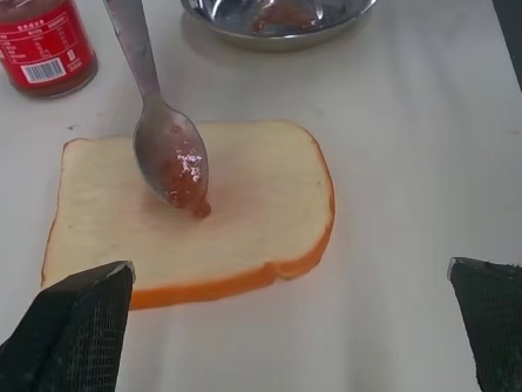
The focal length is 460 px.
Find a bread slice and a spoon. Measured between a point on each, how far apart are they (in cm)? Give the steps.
Bread slice: at (269, 225), depth: about 20.6 cm
Spoon: at (169, 148), depth: about 18.4 cm
Difference across the image: about 5.0 cm
Depth difference = 20.6 - 18.4 = 2.2 cm
Straight-line distance = sqrt(difference across the image^2 + depth difference^2) = sqrt(5.0^2 + 2.2^2) = 5.5 cm
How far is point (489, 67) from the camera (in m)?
0.283
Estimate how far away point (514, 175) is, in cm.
22.7
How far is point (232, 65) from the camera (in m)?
0.304
